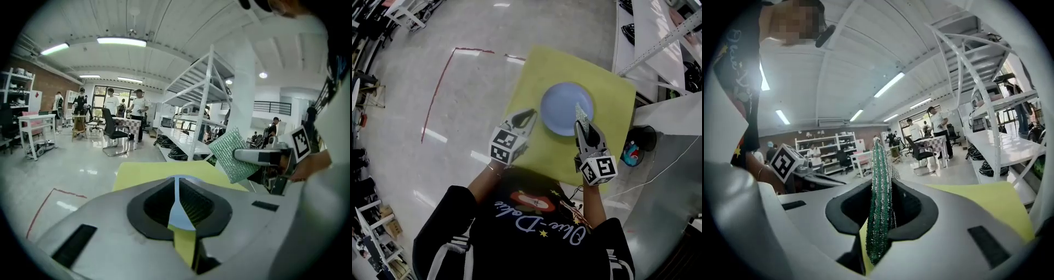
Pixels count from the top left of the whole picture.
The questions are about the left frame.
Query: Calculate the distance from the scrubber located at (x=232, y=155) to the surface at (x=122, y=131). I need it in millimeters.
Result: 2381 millimeters
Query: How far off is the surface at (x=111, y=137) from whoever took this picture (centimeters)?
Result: 141 centimeters
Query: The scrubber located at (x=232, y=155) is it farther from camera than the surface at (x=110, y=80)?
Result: nope
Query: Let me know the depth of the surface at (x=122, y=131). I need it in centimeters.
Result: 196 centimeters
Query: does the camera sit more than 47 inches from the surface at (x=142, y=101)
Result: yep
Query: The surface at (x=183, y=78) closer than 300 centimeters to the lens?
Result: yep
